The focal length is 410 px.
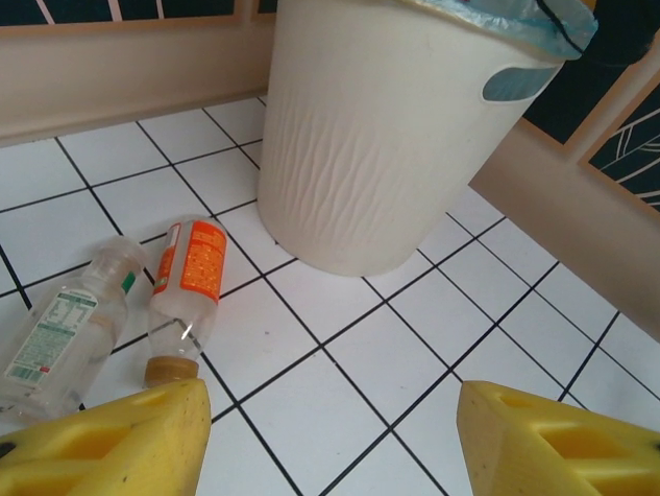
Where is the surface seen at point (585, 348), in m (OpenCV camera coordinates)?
(0.317, 0.124, 0.508)

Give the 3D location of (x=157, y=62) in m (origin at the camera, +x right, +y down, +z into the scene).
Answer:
(-0.236, -0.255, 0.562)

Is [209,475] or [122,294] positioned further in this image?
[122,294]

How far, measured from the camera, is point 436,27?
0.892 feet

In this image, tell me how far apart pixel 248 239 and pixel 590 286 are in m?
0.539

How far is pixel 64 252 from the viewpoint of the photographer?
0.404 meters

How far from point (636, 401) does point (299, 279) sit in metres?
0.415

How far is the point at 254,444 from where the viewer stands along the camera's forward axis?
338 millimetres

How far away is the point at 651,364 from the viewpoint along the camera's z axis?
0.520 m

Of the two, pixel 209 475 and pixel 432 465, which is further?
pixel 432 465

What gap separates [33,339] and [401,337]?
0.329m

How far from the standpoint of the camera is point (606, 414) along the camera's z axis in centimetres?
45.2

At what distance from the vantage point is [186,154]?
1.774 ft

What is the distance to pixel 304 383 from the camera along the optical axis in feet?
1.258

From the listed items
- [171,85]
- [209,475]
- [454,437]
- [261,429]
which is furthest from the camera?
[171,85]

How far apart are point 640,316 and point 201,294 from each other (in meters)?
0.634

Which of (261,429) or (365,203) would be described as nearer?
(261,429)

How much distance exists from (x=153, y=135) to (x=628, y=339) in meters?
0.683

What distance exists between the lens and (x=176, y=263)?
0.361m

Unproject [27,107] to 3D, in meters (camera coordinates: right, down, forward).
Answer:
(-0.364, -0.170, 0.490)

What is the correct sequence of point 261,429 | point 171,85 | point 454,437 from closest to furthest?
point 261,429 < point 454,437 < point 171,85

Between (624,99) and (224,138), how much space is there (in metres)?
0.538

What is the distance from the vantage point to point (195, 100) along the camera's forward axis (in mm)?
631
